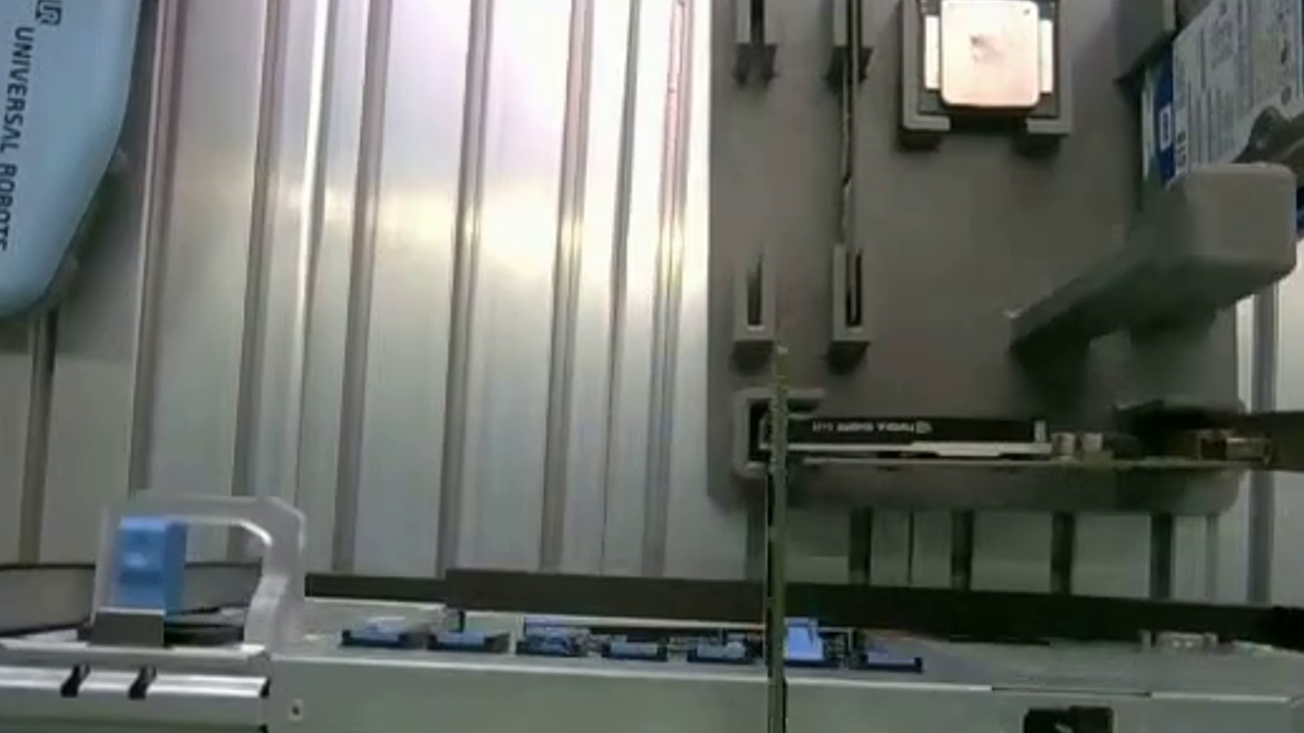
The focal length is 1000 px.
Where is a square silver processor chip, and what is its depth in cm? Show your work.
Pixel: (988, 56)
Edge pixels: (927, 54), (1043, 54)
Apparent span = 1043 - 927 = 116 px
Physical span ~ 4.4 cm
Distance from the camera = focal length * physical span / apparent span = 1000 * 4.4 / 116 = 37.9 cm
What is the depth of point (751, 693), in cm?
21.2
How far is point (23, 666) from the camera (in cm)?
21.0
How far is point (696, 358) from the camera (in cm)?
38.4
